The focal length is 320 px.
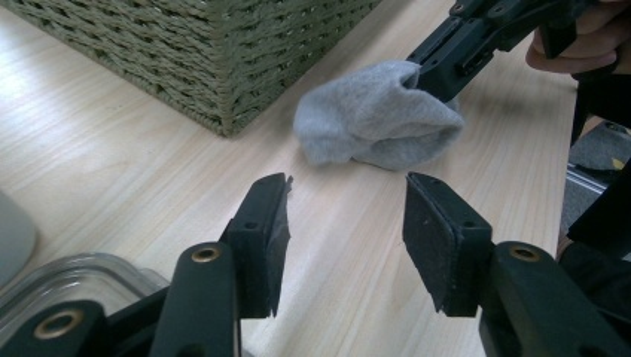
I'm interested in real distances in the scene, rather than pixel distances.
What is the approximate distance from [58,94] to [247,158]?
130 millimetres

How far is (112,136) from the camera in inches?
7.55

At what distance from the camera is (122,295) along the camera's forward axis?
142 millimetres

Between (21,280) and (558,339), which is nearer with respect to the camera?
(558,339)

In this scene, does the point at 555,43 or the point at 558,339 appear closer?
the point at 558,339

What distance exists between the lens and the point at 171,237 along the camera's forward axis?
0.16 m

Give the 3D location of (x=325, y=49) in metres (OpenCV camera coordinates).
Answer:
(0.009, -0.103, 0.257)

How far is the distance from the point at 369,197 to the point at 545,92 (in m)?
0.21

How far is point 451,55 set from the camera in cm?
15.0

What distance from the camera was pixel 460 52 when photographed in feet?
0.49

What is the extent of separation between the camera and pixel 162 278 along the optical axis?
14.9 cm

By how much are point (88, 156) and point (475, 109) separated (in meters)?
0.27

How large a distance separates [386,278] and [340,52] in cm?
18.9

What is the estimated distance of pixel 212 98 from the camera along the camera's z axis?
0.590ft

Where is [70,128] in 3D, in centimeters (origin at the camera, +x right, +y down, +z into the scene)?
(-14.5, -2.9, 19.0)

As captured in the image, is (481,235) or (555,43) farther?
(555,43)

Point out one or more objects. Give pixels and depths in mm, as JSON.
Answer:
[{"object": "grey sock", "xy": [375, 115], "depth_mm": 157}]

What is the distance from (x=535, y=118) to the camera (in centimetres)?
25.8
